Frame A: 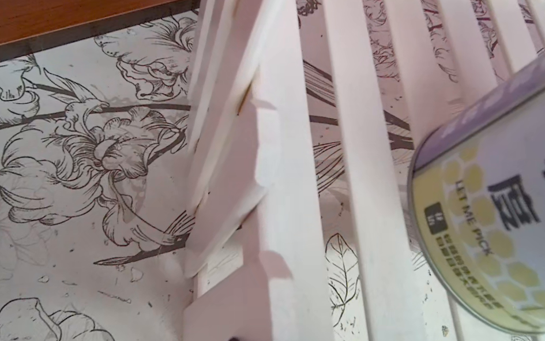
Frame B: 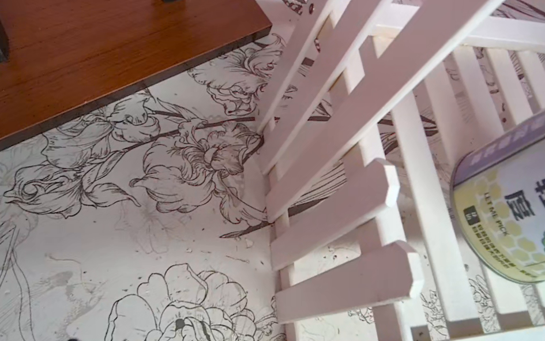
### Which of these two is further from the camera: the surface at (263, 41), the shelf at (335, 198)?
surface at (263, 41)

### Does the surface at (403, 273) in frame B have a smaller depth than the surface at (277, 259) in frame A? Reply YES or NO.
NO.

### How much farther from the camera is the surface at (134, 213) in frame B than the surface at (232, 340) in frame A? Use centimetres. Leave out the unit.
20.3

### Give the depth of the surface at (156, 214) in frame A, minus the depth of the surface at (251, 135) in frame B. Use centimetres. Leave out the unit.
-10.9

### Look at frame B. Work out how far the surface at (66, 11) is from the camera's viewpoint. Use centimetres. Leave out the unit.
32.6

